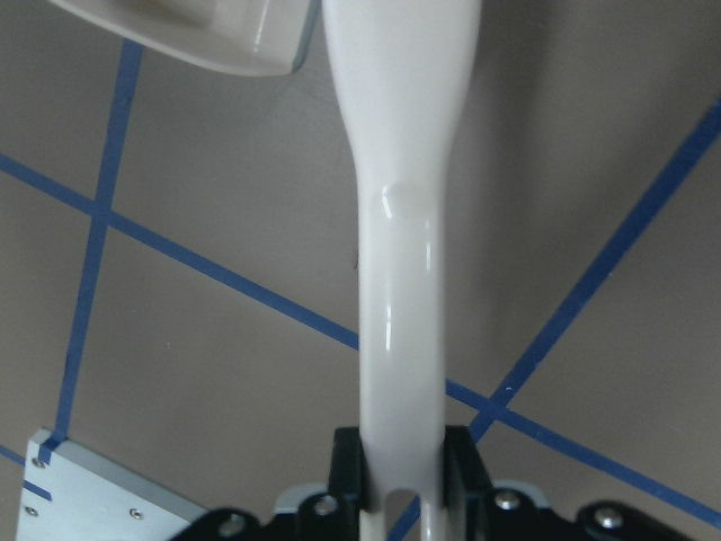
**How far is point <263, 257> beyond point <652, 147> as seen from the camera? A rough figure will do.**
0.06 m.

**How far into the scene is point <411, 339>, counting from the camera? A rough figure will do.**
0.14 m.

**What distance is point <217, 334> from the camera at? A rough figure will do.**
0.30 m.

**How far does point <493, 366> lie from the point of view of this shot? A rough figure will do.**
0.27 m.

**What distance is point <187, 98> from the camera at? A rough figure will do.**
0.24 m.

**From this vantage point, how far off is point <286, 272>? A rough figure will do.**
0.27 m.

